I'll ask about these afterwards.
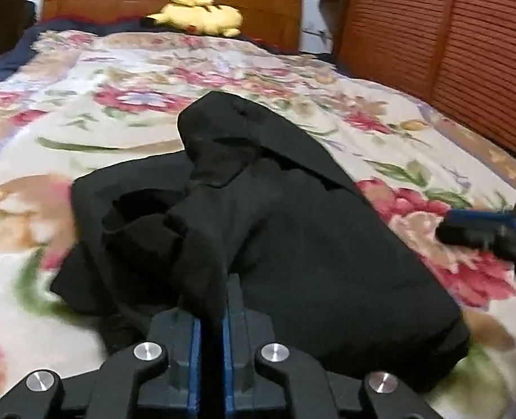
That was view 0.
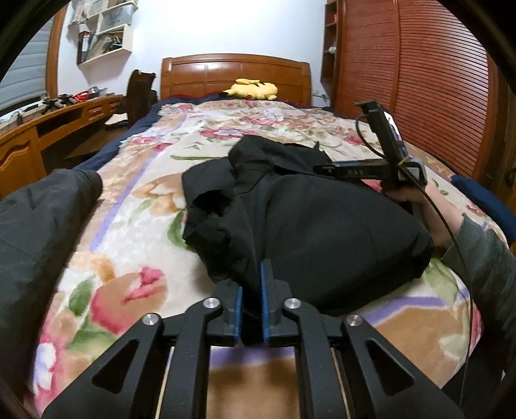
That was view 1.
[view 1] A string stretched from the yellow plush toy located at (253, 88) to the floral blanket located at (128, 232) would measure 1560 millimeters.
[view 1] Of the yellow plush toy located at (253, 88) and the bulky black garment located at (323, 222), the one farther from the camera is the yellow plush toy.
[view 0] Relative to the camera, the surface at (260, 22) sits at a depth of 1700 millimeters.
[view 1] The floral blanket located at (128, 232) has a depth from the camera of 217 millimeters.
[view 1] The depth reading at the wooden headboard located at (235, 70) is 1406 millimeters.
